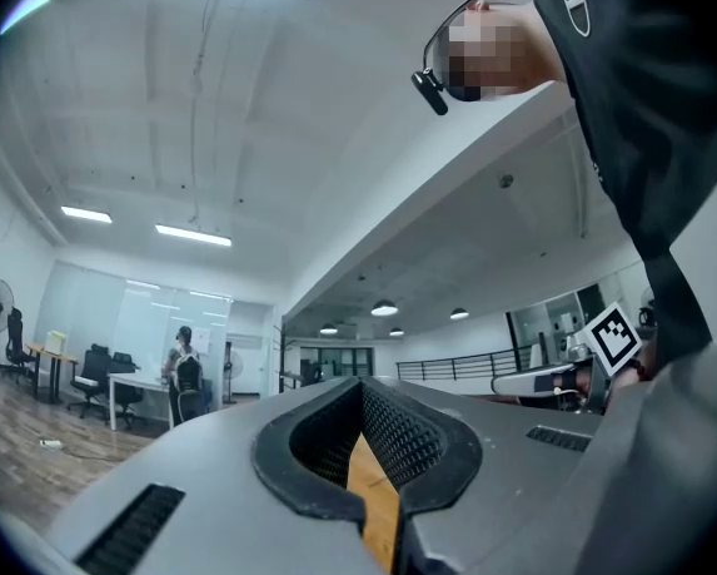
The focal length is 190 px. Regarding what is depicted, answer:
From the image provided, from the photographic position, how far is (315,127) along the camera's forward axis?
2.098 m

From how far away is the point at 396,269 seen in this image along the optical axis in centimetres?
462.3

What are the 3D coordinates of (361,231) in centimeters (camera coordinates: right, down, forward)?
(2.3, -50.9, 166.3)

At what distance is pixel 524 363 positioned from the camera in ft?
15.684

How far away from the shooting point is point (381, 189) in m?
1.516

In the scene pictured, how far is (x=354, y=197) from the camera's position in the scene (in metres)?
1.972

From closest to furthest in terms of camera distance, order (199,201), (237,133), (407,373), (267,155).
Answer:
(237,133) < (267,155) < (199,201) < (407,373)

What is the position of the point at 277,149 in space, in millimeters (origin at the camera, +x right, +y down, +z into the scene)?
(-1206, -2046, 2310)

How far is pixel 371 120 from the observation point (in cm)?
204.7

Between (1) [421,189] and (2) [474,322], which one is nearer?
(1) [421,189]

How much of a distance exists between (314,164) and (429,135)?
2122mm

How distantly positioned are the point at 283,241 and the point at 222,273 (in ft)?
5.132

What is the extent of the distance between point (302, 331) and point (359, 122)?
6333mm

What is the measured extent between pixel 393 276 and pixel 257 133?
415.2 cm

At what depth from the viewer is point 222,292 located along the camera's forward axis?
3.459 meters

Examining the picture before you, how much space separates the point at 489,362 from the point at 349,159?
717.1cm

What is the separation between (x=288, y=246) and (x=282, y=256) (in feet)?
1.109

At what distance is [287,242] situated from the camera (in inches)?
167.13

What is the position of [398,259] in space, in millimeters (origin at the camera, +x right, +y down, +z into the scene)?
(911, -626, 4221)

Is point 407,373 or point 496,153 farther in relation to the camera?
point 407,373

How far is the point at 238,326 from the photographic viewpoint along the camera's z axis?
17.747 feet

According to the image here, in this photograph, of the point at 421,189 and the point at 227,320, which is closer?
the point at 421,189

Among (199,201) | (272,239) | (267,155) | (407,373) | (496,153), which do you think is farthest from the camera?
(407,373)
